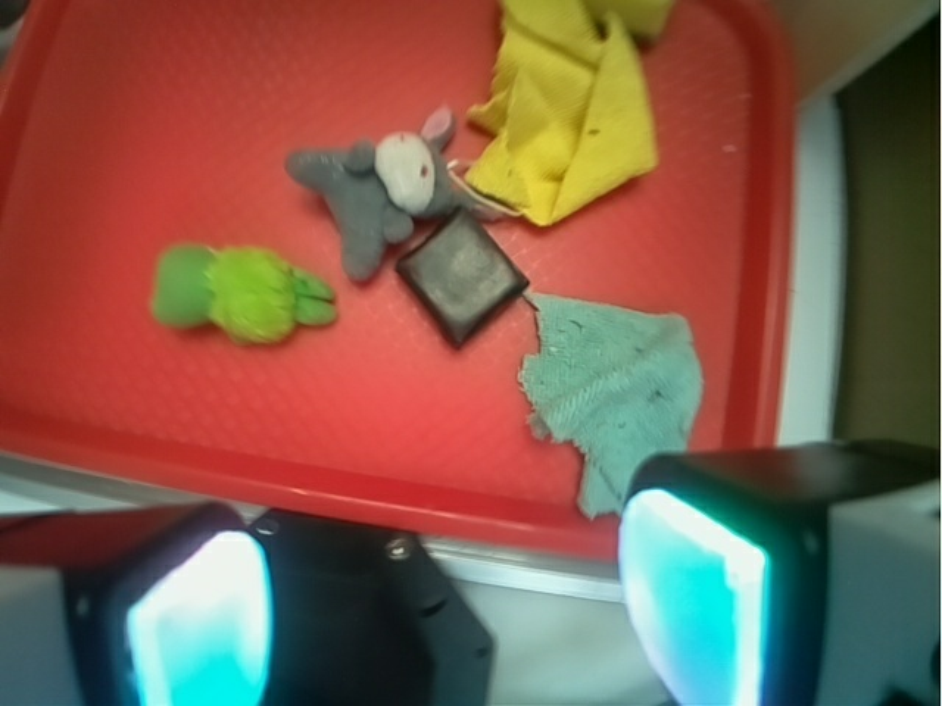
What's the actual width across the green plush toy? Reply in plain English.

Close to 4.1 centimetres.

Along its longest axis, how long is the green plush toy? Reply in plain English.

That's around 7.6 centimetres.

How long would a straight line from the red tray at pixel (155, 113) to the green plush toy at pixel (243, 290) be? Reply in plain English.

I get 12.1 centimetres.

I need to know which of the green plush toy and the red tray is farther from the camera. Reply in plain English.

My answer is the red tray.

